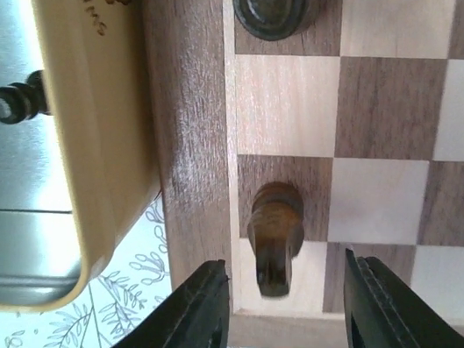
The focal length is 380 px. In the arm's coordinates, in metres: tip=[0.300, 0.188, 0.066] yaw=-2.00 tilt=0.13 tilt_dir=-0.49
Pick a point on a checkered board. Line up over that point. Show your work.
Checkered board: at (446, 114)
Spot straight below the gripper: (293, 279)
Offset right in the image ≈ 0.045 m
Offset up in the image ≈ 0.036 m
Image right, in the arm's axes = (cos(yaw), sin(yaw)) = (cos(-2.00), sin(-2.00)) = (-0.416, -0.909)
Image up, in the arm's axes = (-sin(yaw), cos(yaw)) = (0.909, -0.416)
Move = offset right × image right + offset up × image up = 0.045 × (-0.416, -0.909) + 0.036 × (0.909, -0.416) = (0.014, -0.056) m
Target = tip + move = (0.300, 0.188) + (0.014, -0.056) = (0.314, 0.132) m
Distance to move = √(0.014² + (-0.056)²) = 0.058 m
Lined up before the move (within 0.02 m)? 0.058 ≥ 0.02, so no
